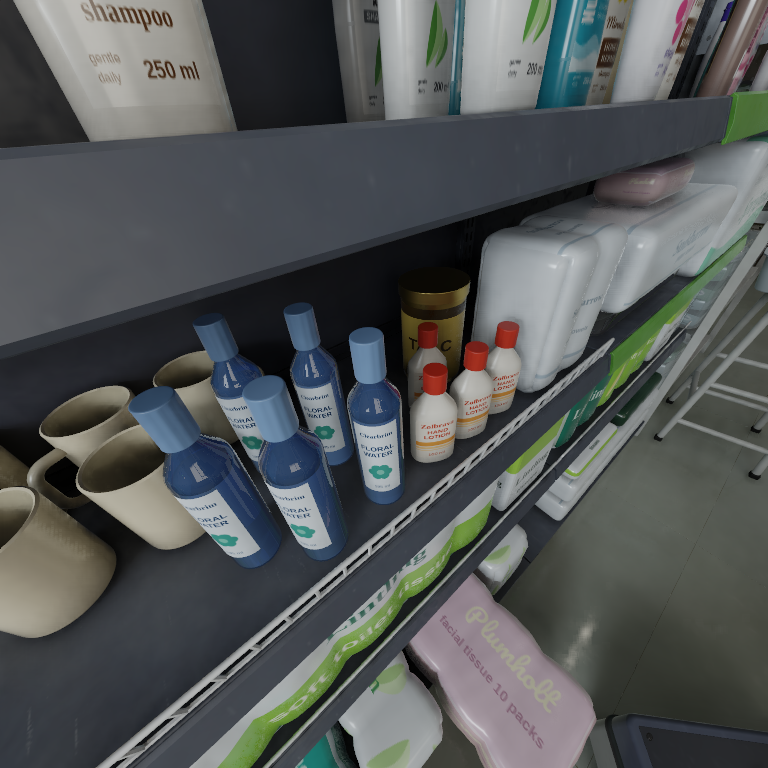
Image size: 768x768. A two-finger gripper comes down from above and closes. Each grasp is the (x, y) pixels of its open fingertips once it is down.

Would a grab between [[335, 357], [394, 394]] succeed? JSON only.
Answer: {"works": true}

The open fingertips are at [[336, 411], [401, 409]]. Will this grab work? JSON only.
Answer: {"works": false, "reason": "misses"}

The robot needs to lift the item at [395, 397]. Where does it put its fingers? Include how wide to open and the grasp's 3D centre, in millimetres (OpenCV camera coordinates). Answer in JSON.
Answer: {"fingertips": [[340, 377], [399, 370]], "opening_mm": 46, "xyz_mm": [-11, -8, 238]}

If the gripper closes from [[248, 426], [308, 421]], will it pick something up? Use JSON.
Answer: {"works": true}

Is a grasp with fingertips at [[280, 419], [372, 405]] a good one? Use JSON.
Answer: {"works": false, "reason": "finger_hits_object"}

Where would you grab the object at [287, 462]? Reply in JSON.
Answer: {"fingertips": [[247, 440], [310, 418]]}

